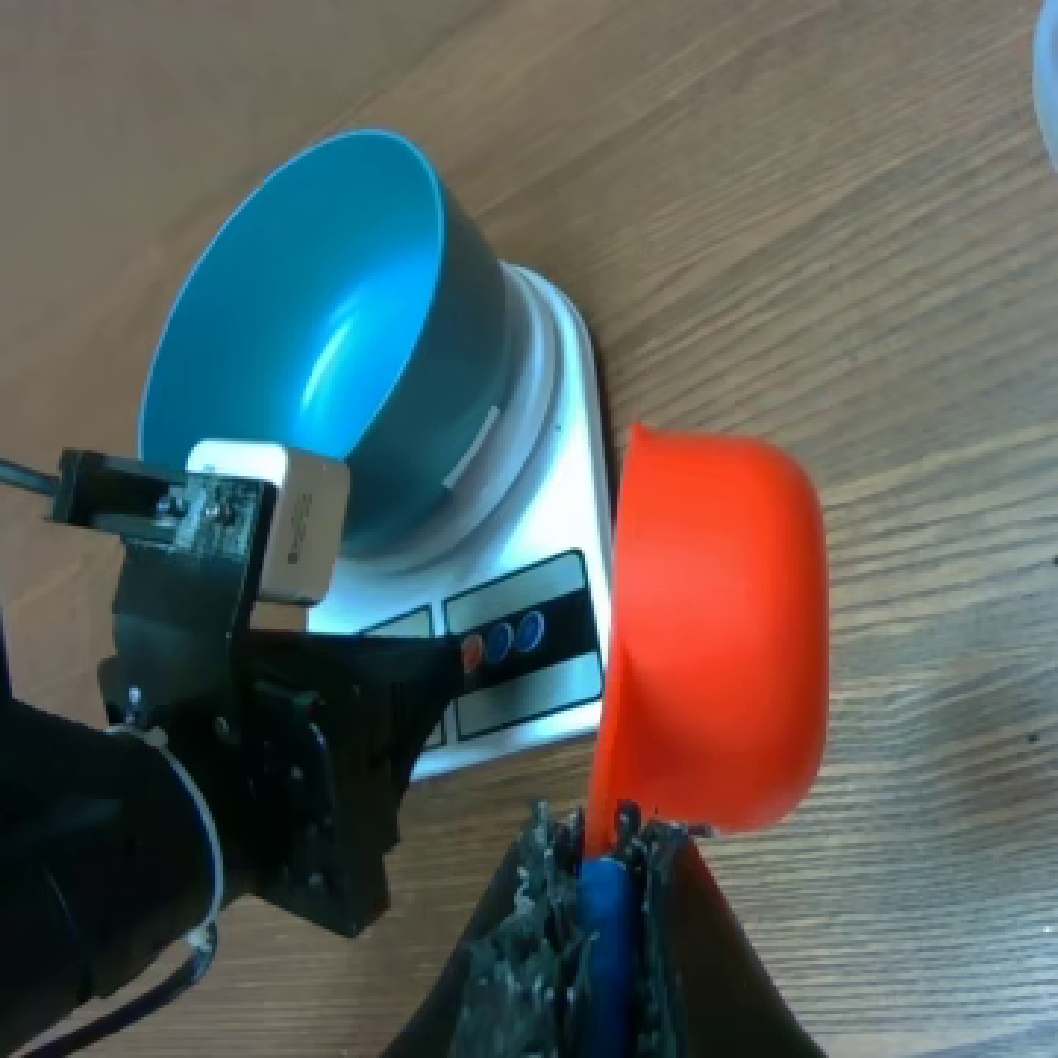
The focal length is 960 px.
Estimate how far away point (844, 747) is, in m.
0.29
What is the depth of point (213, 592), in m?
0.24
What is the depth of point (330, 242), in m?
0.41
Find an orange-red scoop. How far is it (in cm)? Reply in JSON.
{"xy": [715, 633], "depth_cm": 12.1}
